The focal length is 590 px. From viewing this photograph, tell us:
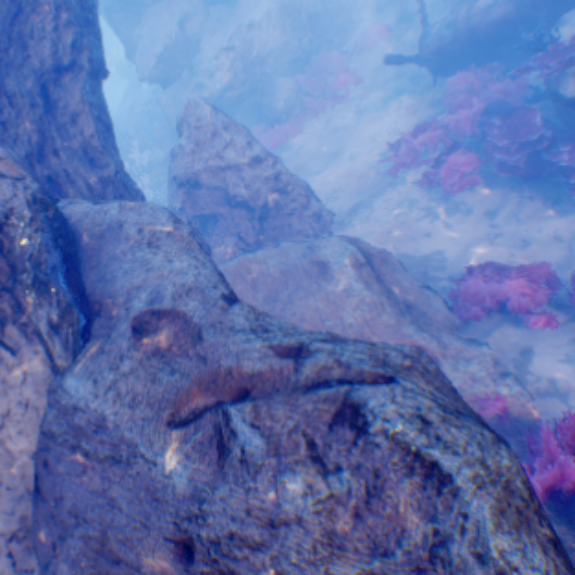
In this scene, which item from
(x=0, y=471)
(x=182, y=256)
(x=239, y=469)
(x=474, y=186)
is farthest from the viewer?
(x=474, y=186)

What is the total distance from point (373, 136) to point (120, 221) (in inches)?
423

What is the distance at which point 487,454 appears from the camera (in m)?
3.72

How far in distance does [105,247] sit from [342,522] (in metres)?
4.37

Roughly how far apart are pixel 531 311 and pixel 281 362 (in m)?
5.51

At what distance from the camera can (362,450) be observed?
3842 millimetres

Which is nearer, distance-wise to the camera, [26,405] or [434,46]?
[26,405]

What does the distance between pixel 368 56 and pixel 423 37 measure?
17.8 ft

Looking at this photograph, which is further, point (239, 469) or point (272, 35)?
point (272, 35)

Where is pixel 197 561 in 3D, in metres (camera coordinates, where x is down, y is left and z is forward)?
(1.79, 0.63, 4.08)

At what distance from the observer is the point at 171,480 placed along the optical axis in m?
4.29

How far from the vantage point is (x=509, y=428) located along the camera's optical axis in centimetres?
754

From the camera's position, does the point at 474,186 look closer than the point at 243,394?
No

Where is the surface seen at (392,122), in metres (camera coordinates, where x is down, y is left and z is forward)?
(-4.59, -2.75, 16.34)

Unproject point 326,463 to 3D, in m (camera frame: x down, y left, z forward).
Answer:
(1.07, -0.20, 3.90)

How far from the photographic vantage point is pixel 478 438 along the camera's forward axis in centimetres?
379

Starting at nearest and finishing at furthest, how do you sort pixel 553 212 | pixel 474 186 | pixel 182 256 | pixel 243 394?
pixel 243 394 < pixel 182 256 < pixel 553 212 < pixel 474 186

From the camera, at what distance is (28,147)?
24.7ft

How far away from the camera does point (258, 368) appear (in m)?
4.78

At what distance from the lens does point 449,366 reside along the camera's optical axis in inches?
317

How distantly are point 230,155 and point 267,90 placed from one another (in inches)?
336

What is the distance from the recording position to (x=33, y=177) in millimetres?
6451

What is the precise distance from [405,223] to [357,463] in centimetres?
924
